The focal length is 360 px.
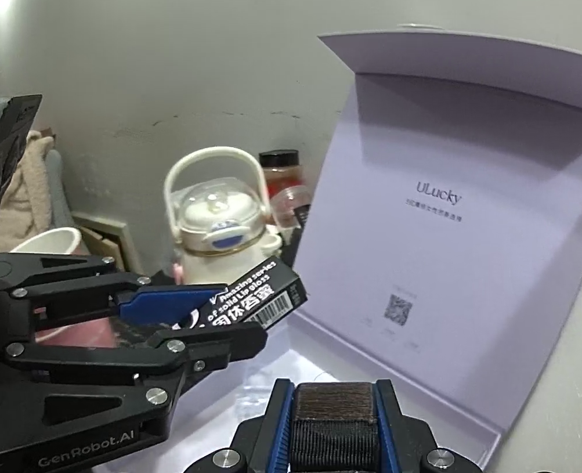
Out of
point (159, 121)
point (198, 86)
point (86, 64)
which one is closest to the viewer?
point (198, 86)

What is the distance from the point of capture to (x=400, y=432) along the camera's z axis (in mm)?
78

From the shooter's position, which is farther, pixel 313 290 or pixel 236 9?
pixel 236 9

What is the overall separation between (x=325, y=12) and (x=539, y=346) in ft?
1.510

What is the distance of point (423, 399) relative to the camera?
22.8 cm

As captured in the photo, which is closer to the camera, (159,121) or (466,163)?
(466,163)

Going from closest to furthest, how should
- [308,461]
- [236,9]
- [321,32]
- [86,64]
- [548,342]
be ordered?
1. [308,461]
2. [548,342]
3. [321,32]
4. [236,9]
5. [86,64]

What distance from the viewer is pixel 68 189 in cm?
109.7

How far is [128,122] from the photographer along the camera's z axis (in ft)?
2.448

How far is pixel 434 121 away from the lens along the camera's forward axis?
0.240 m

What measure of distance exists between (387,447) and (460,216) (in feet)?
0.605

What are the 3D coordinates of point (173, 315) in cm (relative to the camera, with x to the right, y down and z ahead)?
(-5.7, 3.6, 16.4)

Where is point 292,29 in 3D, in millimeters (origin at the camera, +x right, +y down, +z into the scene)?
(-7, -301, 455)

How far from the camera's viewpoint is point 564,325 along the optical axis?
6.43 inches

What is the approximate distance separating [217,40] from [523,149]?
51.2cm

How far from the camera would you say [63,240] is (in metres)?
0.252

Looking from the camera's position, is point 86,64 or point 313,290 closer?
point 313,290

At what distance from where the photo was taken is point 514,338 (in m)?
0.185

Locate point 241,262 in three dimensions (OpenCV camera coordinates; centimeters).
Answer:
(-4.3, 2.1, 30.8)

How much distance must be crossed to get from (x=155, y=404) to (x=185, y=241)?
0.230 metres

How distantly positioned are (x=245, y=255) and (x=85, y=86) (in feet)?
2.772

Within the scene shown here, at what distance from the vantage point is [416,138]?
24.9cm

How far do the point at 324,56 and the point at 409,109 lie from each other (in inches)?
9.79
